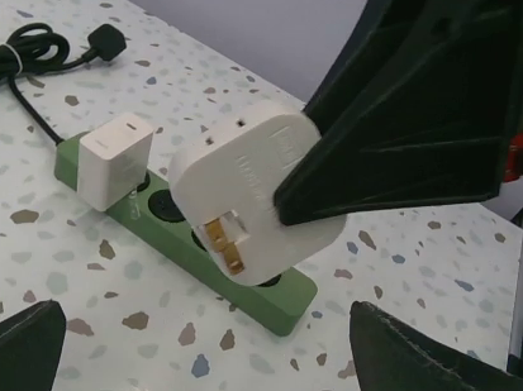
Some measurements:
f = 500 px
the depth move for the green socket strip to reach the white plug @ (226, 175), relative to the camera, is closer
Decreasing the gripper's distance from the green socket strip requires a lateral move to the right.
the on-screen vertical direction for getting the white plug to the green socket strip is down
